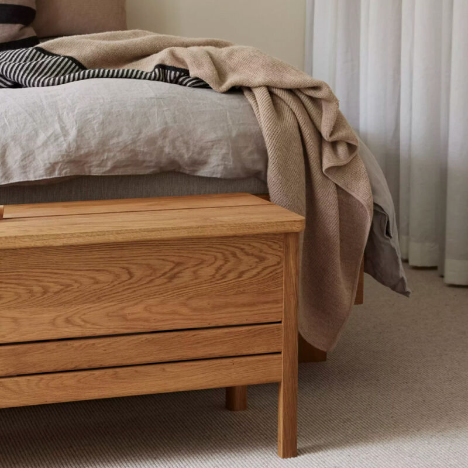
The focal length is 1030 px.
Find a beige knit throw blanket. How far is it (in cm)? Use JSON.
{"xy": [291, 150], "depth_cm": 222.2}
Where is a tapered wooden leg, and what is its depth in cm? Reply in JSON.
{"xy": [288, 353], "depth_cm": 199.5}
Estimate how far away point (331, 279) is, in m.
2.260
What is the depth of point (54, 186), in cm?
215.7
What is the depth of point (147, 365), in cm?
193.5
